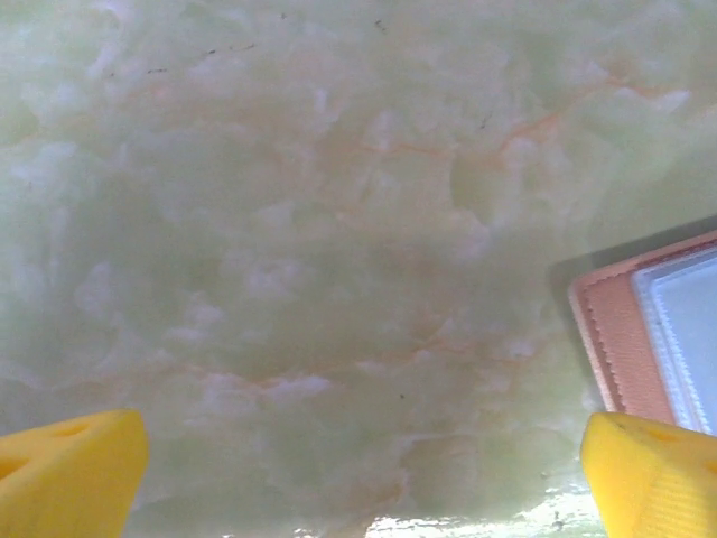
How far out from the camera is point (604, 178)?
0.414 ft

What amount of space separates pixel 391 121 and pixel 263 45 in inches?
1.76

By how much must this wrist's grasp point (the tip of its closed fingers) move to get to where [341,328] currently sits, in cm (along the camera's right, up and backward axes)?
(-0.6, 1.3, -2.8)

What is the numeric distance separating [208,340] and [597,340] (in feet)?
0.356

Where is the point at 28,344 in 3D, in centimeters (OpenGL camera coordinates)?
(-9.3, -2.1, -12.3)

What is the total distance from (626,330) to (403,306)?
2.45 inches

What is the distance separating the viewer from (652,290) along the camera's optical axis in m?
0.117

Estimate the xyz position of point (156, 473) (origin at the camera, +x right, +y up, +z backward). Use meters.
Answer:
(-0.056, -0.056, -0.120)

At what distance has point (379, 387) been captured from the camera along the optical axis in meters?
0.122

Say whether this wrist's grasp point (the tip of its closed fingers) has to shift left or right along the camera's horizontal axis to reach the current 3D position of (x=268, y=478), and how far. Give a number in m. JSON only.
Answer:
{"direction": "left", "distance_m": 0.026}

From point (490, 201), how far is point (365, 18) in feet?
0.217

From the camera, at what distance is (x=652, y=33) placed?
130mm

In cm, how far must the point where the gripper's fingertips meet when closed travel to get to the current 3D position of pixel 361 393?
2.7

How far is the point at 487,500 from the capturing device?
0.390ft

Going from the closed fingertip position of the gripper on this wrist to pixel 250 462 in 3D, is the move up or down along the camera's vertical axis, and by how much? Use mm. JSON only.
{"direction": "down", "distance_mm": 23}

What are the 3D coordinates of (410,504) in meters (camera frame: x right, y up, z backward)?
(0.014, -0.064, -0.119)

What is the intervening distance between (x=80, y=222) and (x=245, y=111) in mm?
58

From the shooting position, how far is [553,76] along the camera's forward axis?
0.423 feet

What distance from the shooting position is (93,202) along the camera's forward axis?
127 millimetres

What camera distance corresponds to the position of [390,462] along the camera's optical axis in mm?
120

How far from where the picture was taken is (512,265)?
124 mm

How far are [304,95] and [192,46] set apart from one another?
3.7cm
